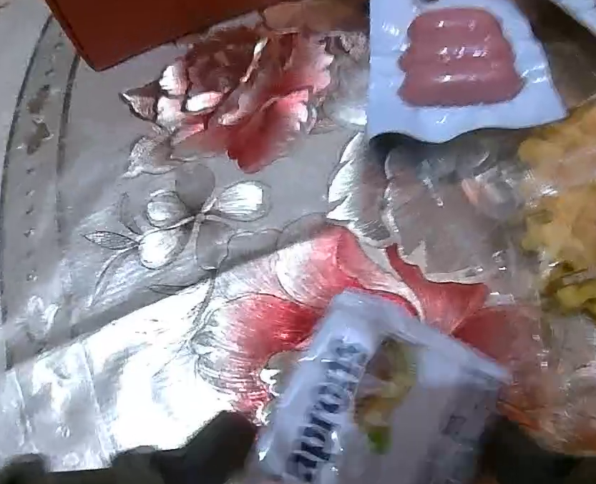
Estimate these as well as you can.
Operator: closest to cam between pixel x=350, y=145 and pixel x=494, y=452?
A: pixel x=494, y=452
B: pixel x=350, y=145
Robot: A
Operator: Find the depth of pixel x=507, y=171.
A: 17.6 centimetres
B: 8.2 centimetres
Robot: A
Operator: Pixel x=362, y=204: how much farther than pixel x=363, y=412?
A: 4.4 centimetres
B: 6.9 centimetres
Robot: A
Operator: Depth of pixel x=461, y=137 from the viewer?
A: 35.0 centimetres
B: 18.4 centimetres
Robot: B
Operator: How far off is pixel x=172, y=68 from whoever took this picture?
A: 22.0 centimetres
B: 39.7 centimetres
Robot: A
